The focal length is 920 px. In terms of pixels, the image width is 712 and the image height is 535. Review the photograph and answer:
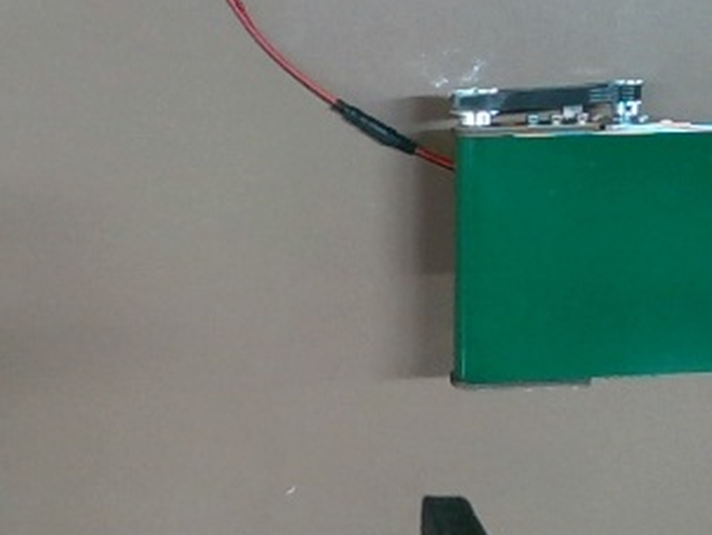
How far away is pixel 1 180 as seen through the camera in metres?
0.56

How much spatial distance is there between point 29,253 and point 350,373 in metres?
0.23

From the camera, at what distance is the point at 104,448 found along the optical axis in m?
0.62

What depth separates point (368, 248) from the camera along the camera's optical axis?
61.4cm

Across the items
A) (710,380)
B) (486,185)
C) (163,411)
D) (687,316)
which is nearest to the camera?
(486,185)

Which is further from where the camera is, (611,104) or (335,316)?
(335,316)

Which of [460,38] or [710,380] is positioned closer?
[460,38]

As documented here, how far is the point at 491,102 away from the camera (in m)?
0.54

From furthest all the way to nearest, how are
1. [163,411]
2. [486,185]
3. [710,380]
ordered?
[710,380] > [163,411] > [486,185]

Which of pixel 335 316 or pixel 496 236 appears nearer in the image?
pixel 496 236

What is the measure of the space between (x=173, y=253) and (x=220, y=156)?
2.81 inches

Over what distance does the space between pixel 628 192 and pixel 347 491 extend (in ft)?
0.91

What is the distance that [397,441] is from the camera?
654mm

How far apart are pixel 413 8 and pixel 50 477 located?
0.40m

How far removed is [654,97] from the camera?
618 millimetres

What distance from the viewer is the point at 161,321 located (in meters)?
0.60

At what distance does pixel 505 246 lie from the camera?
0.55 metres

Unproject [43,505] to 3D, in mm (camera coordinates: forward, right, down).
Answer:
(625, -216, 165)

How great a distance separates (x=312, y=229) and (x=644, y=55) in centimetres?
24.1

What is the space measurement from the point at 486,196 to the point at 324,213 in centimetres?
11.2

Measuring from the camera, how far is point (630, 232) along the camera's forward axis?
1.844ft

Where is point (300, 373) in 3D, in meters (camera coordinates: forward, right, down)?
(0.630, -0.039, 0.071)

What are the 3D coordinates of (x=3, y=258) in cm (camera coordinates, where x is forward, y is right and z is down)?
(57.6, -23.1, -0.5)
